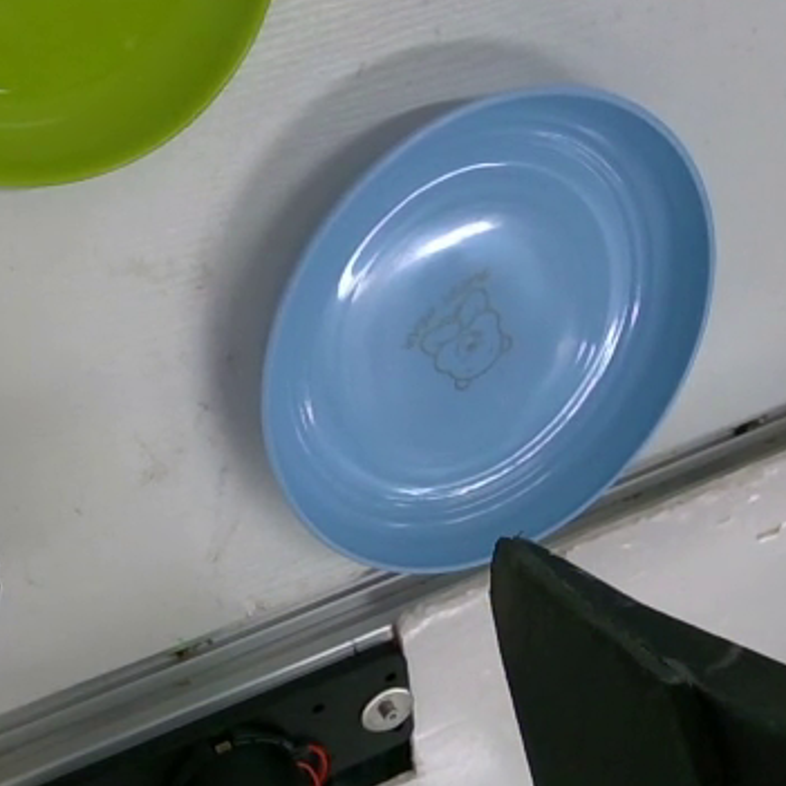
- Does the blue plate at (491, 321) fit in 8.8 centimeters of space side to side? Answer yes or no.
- no
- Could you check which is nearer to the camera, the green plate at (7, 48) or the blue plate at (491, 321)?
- the green plate
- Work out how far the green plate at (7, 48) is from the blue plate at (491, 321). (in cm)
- 20 centimeters
